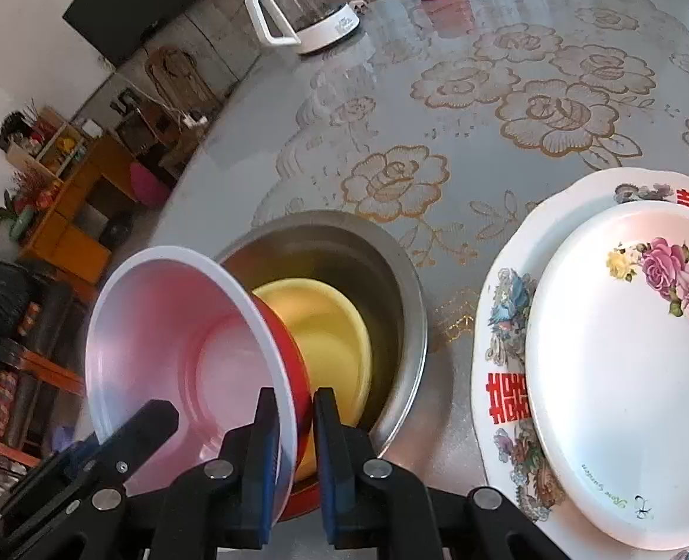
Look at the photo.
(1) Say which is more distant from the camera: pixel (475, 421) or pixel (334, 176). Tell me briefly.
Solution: Pixel (334, 176), by depth.
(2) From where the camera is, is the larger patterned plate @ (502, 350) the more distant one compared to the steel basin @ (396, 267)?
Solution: no
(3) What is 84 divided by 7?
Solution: 12
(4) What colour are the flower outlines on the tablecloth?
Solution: The flower outlines are gold.
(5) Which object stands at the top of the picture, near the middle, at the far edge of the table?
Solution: It is a glass jug or kettle with a white handle and a white base.
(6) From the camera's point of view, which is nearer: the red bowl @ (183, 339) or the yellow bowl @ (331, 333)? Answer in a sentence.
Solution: The red bowl sits closer.
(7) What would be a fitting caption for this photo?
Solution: A robot gripper holds a red bowl with a pale inside over a metal basin on a flower-patterned table.
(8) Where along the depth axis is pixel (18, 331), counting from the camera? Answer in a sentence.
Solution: Its depth is about 1745 mm.
